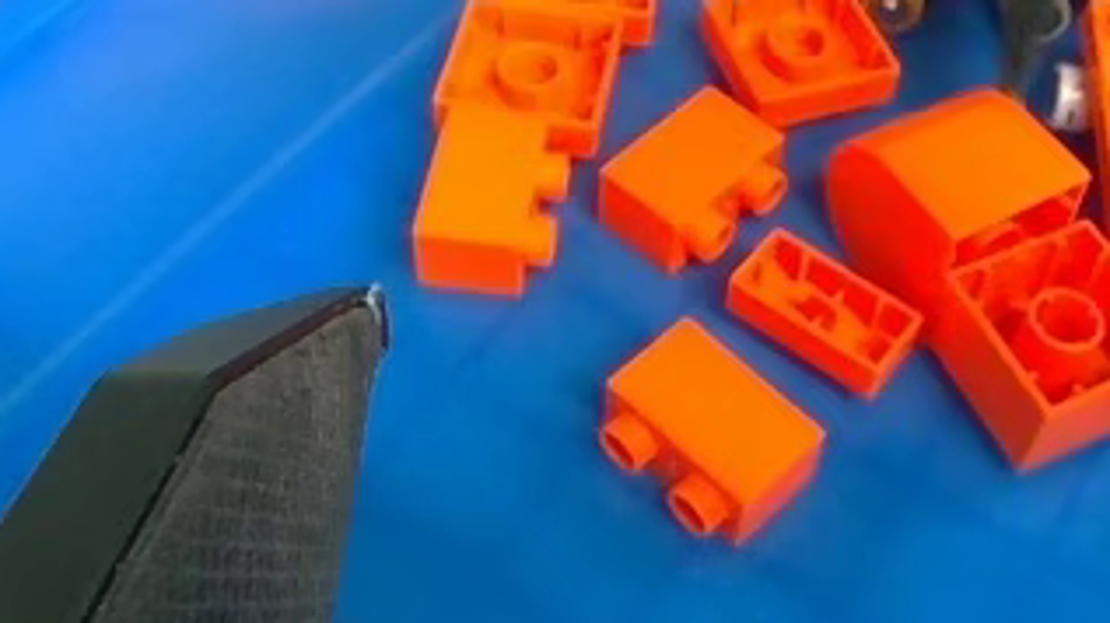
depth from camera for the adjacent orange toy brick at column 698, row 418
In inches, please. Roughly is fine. 8 in
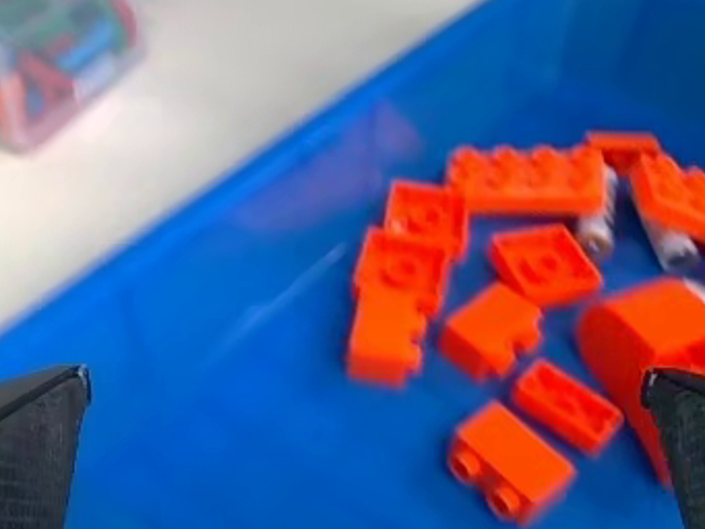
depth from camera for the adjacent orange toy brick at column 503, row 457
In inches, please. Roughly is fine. 9 in
